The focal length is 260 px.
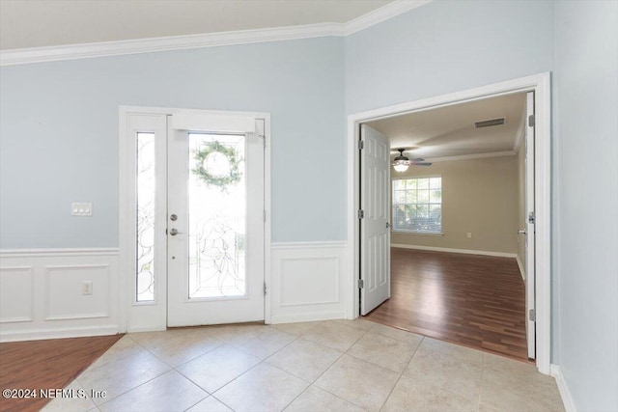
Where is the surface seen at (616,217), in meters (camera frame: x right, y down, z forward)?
(1.18, 0.04, 1.01)

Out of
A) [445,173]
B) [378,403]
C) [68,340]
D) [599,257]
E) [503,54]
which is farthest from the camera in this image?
[445,173]

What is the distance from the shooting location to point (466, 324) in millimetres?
2672

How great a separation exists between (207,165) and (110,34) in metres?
1.44

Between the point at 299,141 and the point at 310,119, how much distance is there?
0.26 metres

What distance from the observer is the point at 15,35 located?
7.61ft

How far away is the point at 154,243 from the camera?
8.38ft

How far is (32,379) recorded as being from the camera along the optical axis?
1.84 meters

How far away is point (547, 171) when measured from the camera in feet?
5.97

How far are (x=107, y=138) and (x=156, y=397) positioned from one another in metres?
2.25

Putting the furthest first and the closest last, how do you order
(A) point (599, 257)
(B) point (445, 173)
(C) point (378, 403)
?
1. (B) point (445, 173)
2. (C) point (378, 403)
3. (A) point (599, 257)

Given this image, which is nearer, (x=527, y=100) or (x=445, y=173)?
(x=527, y=100)

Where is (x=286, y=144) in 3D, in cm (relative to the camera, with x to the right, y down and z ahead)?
(-23, -63, 271)

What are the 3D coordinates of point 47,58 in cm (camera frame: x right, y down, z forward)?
(-247, -140, 250)

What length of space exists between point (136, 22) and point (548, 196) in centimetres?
358

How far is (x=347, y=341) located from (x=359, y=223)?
114cm

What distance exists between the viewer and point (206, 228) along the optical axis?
8.66 feet

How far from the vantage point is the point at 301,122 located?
2.73 metres

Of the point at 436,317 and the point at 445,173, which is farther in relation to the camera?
the point at 445,173

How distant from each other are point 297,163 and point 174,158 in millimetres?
1200

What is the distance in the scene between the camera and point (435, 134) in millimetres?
4797

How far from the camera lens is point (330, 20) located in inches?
104
